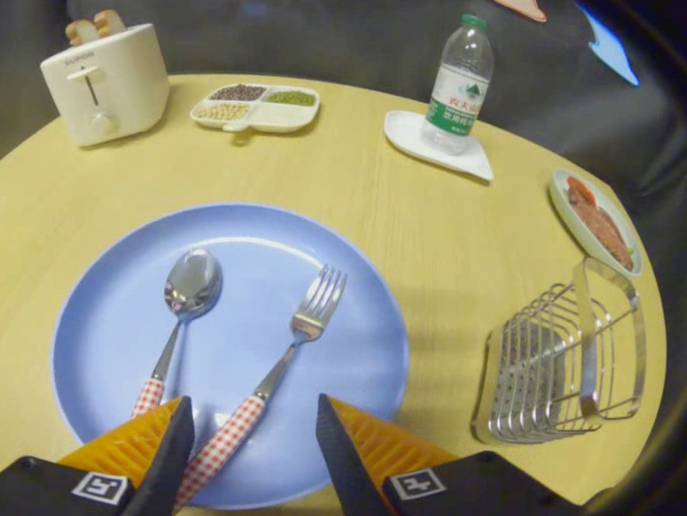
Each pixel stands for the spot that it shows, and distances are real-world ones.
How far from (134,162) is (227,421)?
321mm

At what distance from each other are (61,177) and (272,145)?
0.866 feet

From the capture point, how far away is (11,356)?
5.00 inches

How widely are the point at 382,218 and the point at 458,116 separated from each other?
0.203 m

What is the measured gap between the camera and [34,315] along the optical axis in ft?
0.506

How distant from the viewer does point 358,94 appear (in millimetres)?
486

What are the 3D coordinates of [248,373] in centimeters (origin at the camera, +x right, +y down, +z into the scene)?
(-5.2, 7.7, 16.6)

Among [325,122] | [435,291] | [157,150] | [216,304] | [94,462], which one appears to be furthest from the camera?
[325,122]

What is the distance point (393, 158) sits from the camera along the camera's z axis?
352 mm

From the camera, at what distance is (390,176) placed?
0.326 metres

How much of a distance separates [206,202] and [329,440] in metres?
0.238

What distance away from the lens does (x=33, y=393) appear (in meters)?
0.118

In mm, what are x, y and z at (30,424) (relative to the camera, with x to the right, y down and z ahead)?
(-202, 131, 103)

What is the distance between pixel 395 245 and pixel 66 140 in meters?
0.490

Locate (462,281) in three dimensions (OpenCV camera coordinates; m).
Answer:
(0.100, 0.020, 0.251)

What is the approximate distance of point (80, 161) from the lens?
10.96 inches

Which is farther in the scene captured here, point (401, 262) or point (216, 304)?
point (401, 262)

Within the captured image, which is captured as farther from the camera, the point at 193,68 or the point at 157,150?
the point at 193,68

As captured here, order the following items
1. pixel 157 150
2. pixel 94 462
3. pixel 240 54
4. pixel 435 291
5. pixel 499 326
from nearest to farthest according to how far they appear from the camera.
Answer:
pixel 94 462 → pixel 499 326 → pixel 435 291 → pixel 157 150 → pixel 240 54

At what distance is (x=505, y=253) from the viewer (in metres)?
0.284

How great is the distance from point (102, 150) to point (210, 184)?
192 millimetres

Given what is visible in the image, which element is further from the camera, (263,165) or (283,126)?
(283,126)

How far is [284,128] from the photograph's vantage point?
0.344 metres
